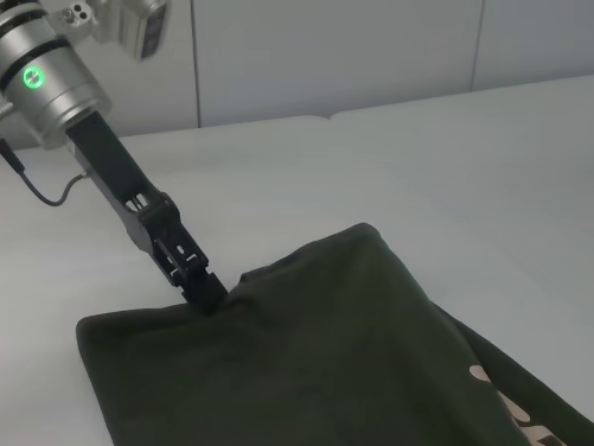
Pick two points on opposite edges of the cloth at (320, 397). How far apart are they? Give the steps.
Real size ≈ 29.1 cm
Opposite edges: (97, 397), (556, 397)
Size in pixels = 556 - 97 = 459 px
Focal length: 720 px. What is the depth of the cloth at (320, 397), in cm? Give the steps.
Distance = focal length × real size / size in pixels = 720 × 29.1 / 459 = 45.6 cm
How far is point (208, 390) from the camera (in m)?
0.463
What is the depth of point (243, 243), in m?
0.630
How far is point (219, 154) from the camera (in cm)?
80.5
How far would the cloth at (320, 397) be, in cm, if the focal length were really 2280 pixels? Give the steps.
Distance = focal length × real size / size in pixels = 2280 × 29.1 / 459 = 144.5 cm
